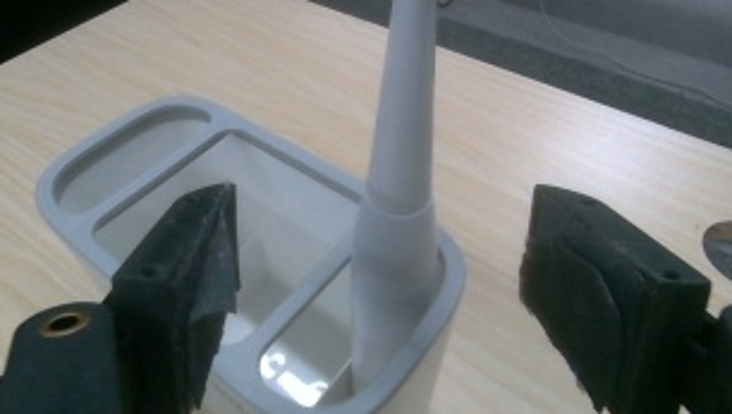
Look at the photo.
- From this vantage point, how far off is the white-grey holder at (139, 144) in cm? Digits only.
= 20.9
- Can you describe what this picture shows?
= Two dark gripper fingers reach toward a divided holder on a table, with a tall tapered object standing in one of its compartments.
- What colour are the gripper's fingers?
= Black or very dark grey
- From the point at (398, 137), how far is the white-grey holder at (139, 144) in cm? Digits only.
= 13.7
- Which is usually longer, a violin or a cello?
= A cello
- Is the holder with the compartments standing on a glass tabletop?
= No, the surface looks like pale wood.
